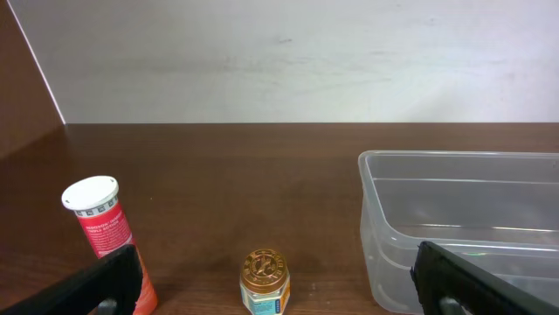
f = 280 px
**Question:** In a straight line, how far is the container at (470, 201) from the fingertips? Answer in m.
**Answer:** My estimate: 0.307m.

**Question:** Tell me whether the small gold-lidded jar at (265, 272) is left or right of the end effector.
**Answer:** Going by the photo, left.

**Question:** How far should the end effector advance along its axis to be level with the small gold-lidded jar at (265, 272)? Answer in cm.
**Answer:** 10.0cm along the approach axis.

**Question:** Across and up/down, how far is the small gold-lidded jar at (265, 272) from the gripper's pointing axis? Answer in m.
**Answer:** It's 0.013m to the left and 0.119m down.

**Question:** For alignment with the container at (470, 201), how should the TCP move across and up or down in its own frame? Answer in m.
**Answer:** The gripper should go 0.213m to the right and 0.110m down.

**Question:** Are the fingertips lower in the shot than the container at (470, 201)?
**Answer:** Yes.

